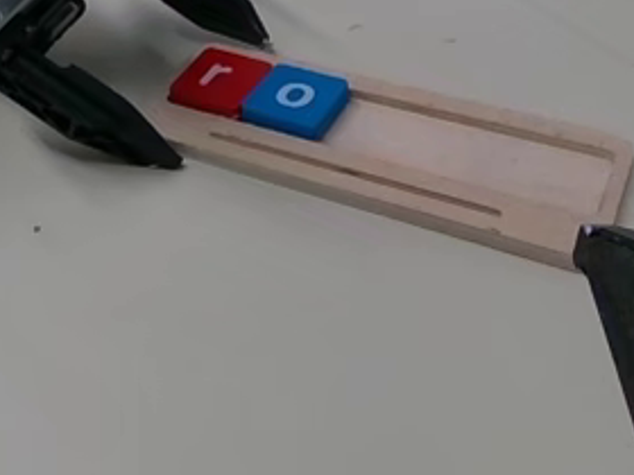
How far away does point (161, 5) sit from the point where this was shot?
approx. 15.1 in
what depth is point (596, 134) at
approx. 12.6 in
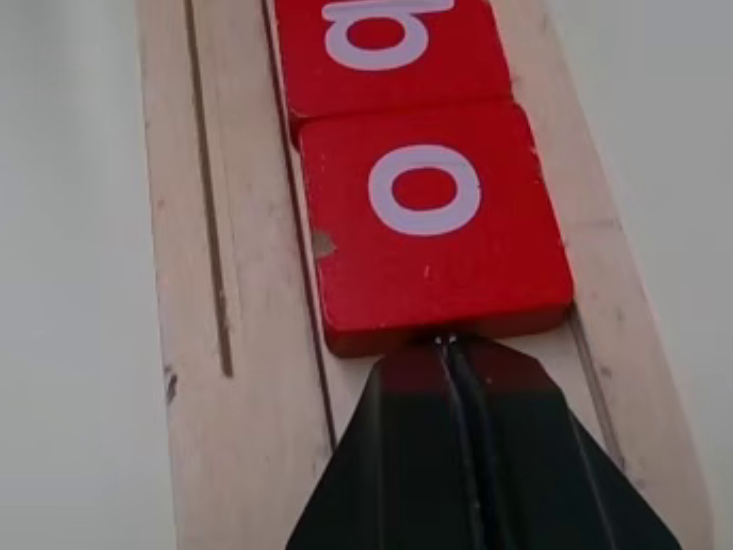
How far away does point (371, 39) sit from the point where this was shot?
approx. 4.4 in
what depth is point (152, 516) at
approx. 3.8 in
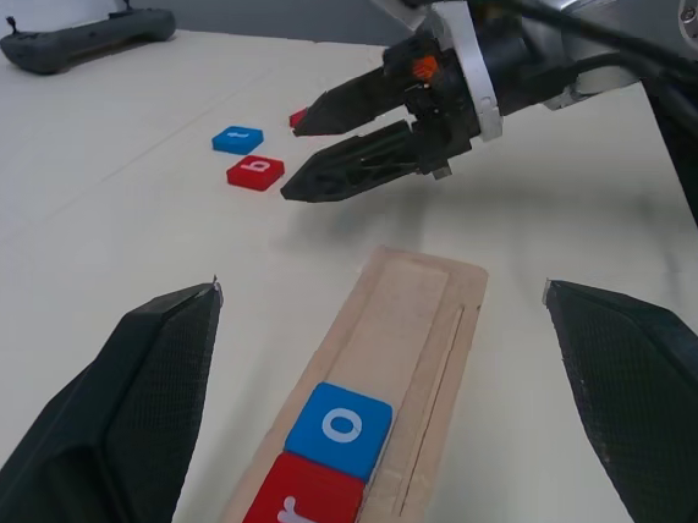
How far away does point (413, 164) sit from the point where this was shot?
approx. 10.0 in
what depth is point (396, 368) at
approx. 8.1 in
